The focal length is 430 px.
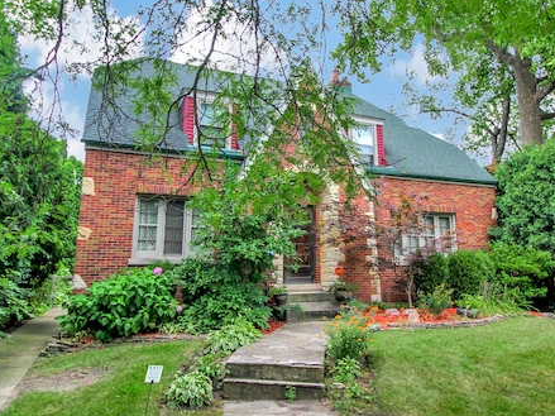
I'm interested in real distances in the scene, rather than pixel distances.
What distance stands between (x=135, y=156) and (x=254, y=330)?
14.9ft

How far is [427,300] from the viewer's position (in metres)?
9.26

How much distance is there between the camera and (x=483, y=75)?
20.7 meters

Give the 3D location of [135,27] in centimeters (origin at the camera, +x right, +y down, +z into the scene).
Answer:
(-107, -138, 328)

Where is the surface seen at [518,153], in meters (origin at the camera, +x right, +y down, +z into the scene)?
(7.08, -1.60, 12.30)

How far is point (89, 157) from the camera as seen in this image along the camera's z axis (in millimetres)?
8926

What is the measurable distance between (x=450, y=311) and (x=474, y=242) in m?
4.20

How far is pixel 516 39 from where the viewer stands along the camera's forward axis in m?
3.38

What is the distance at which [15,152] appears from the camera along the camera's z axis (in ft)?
16.7

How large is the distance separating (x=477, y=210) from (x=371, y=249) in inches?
179

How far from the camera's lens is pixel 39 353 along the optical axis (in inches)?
255

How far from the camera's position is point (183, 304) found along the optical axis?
8.06 meters

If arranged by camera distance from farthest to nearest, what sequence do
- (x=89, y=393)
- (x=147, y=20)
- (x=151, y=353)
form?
(x=151, y=353) → (x=89, y=393) → (x=147, y=20)

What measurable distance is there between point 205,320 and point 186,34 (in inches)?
199

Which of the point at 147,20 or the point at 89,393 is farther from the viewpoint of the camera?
the point at 89,393

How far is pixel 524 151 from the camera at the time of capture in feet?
40.0

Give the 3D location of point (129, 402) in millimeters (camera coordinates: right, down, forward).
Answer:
(-1402, 1849, 4245)

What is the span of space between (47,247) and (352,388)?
24.2 ft

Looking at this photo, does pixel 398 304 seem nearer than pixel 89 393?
No

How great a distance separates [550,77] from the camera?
15620 mm

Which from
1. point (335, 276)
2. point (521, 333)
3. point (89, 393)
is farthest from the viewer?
point (335, 276)

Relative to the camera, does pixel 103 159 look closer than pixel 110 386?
No

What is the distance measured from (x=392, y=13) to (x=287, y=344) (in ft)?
14.4
